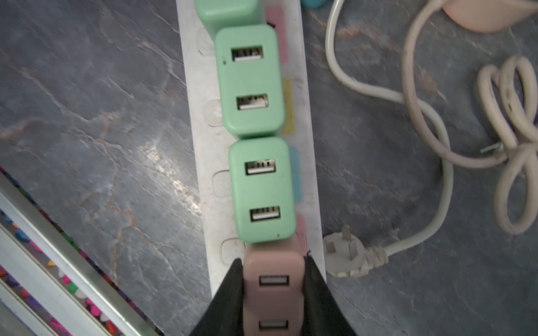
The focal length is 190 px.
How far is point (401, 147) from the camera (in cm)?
16.1
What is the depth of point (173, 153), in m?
0.15
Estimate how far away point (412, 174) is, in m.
0.16
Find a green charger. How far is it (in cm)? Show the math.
Location: (260, 166)
Edge pixels: (232, 192), (292, 186)
Span in the image = sqrt((292 - 232)^2 + (192 - 186)^2) = 60 px
True span: about 2.6 cm
Distance = focal length * true span / span in the image = 190 * 2.6 / 60 = 8.2 cm
